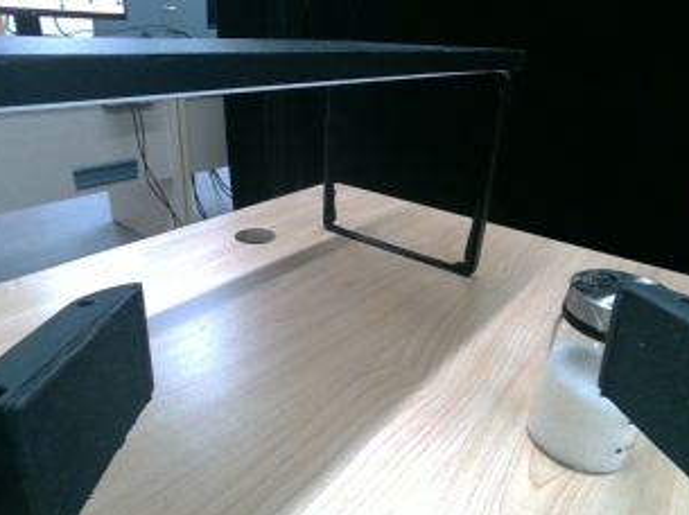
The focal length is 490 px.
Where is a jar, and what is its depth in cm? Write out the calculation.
Location: (581, 432)
Opposite edges: (578, 469), (598, 269)
Apparent span = √((598 - 578)² + (469 - 269)²) = 201 px
True span ≈ 12.5 cm
Depth = focal length × true span / apparent span = 490 × 12.5 / 201 = 30.5 cm
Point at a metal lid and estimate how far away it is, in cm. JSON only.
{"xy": [595, 283], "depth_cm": 28.6}
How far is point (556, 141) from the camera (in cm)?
101.5
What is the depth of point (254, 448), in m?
0.315
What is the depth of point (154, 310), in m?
0.470
